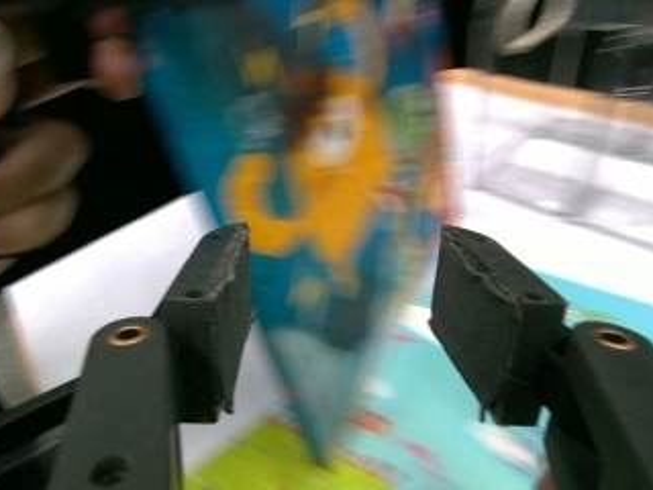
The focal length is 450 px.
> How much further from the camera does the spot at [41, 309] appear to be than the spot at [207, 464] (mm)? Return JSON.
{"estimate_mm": 109}
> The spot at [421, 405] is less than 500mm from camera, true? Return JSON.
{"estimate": true}
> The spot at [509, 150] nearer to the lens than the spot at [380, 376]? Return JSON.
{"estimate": false}
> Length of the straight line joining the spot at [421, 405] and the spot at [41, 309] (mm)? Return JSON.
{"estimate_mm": 286}
